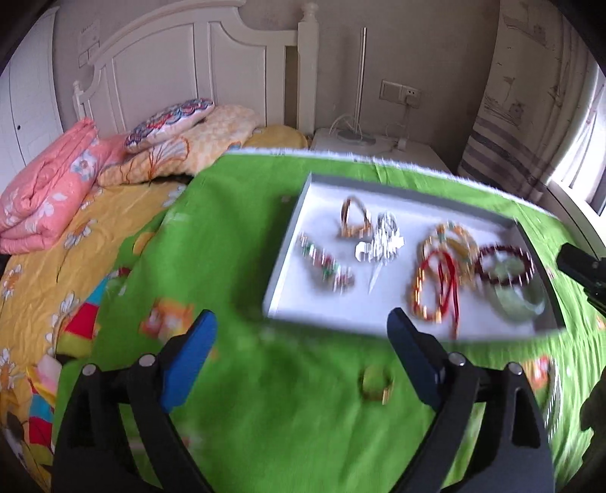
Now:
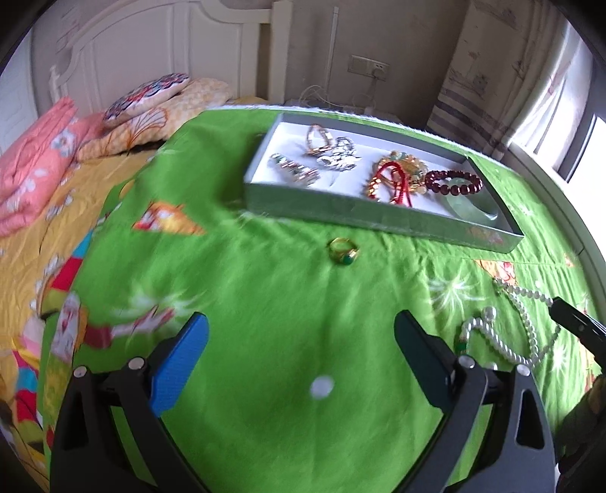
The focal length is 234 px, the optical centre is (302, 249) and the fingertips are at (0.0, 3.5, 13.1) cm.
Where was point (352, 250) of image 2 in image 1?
[385, 389]
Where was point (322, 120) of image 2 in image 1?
[360, 184]
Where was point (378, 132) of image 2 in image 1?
[423, 196]
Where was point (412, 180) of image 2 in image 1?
[461, 271]
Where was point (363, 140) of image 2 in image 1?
[406, 208]
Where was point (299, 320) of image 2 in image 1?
[317, 468]
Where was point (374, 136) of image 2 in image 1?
[417, 201]
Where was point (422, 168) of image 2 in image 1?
[472, 250]
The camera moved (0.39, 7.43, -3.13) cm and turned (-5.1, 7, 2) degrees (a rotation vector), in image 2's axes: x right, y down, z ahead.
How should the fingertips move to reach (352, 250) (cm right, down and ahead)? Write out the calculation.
In image 1: (385, 389)
Lens distortion: too large to triangulate
Estimated depth ~ 16.5 cm
Right of the camera = (x - centre x) * depth / focal length = (352 - 302) * 16.5 / 234 = 3.5 cm
Down from the camera = (y - centre y) * depth / focal length = (250 - 249) * 16.5 / 234 = 0.1 cm
Offset = (right, down, depth) - fingertips = (3.5, 0.1, 16.5) - (0.0, 3.5, 13.1) = (3.5, -3.4, 3.4) cm
Between the fingers? no
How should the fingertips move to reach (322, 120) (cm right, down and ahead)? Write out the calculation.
In image 1: (360, 184)
Lens distortion: too large to triangulate
Estimated depth ~ 27.4 cm
Right of the camera ~ 2.7 cm
Down from the camera ~ -17.0 cm
Offset = (right, down, depth) - fingertips = (2.7, -17.0, 27.4) - (0.0, 3.5, 13.1) = (2.7, -20.5, 14.3) cm
Between the fingers? no
